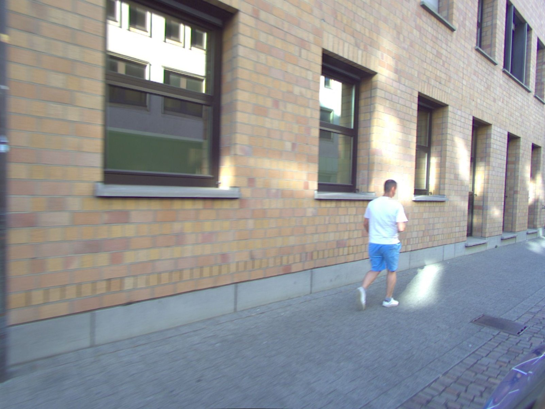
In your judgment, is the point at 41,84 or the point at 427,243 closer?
the point at 41,84

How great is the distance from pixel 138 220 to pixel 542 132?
624 inches

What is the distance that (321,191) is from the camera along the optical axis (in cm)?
516

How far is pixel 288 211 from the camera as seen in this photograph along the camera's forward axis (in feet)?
15.2

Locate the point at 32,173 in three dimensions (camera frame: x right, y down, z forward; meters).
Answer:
(-1.95, -0.24, 2.63)

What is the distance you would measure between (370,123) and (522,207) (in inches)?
370

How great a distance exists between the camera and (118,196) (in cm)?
310

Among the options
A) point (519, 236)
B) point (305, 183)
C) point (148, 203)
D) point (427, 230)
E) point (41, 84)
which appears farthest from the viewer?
point (519, 236)

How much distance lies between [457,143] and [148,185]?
7.52m

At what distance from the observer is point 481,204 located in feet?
33.7

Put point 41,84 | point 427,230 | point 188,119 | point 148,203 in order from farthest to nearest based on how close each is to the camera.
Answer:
point 427,230 → point 188,119 → point 148,203 → point 41,84

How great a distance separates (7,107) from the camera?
2503 millimetres

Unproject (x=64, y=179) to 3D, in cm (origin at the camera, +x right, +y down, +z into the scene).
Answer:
(-178, -21, 278)

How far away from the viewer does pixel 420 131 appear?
849 cm

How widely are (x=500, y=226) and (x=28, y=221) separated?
1202 cm

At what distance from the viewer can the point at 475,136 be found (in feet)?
33.9

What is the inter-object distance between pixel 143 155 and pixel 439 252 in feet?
22.7

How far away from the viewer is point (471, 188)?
10387 mm

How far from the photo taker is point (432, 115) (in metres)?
8.28

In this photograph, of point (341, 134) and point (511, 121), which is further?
point (511, 121)

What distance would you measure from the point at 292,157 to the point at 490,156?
810cm

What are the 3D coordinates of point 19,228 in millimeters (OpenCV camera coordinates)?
(-2027, 188, 2586)
